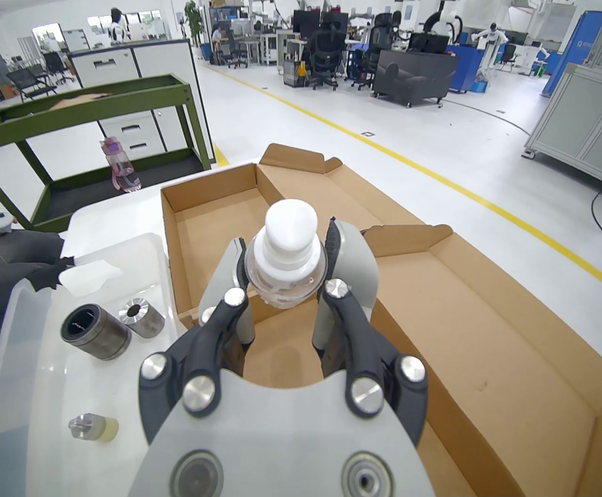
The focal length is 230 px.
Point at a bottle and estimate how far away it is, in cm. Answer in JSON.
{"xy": [126, 180], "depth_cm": 90.9}
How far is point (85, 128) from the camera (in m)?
2.752
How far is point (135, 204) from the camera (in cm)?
55.0
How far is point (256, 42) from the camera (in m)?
4.957
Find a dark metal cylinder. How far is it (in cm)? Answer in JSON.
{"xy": [88, 328], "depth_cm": 25.9}
